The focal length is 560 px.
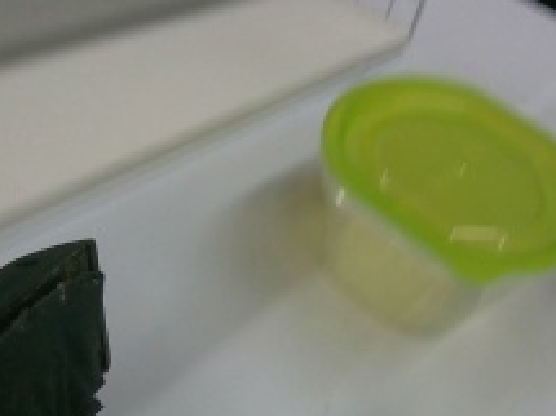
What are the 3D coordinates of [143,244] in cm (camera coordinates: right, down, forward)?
(-5.3, 1.5, 22.9)

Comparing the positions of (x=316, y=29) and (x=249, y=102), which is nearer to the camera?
(x=249, y=102)

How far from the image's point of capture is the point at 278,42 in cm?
33.4

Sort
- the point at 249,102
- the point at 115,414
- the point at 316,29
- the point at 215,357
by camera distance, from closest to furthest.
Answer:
the point at 115,414 < the point at 215,357 < the point at 249,102 < the point at 316,29

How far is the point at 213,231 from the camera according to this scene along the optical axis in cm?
24.0

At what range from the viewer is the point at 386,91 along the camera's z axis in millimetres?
226

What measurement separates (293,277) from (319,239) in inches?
1.05

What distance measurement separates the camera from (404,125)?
0.222 m

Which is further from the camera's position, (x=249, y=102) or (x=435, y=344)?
(x=249, y=102)

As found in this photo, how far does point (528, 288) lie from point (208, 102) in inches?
6.95

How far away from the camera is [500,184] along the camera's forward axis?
20.6 cm

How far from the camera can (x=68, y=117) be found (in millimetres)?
253

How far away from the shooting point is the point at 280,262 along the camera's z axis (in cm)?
23.4

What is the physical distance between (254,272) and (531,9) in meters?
0.408

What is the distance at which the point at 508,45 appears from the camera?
16.85 inches

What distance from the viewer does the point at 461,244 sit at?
170mm

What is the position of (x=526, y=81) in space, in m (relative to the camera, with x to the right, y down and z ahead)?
(0.178, -0.090, 0.393)

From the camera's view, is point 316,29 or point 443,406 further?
point 316,29

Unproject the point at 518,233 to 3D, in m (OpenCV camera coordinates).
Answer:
(0.083, 0.009, 0.187)

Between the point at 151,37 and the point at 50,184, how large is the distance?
120 millimetres

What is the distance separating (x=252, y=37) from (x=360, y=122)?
14.5 cm

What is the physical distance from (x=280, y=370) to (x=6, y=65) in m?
0.188

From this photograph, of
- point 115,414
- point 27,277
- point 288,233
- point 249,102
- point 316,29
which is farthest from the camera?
point 316,29
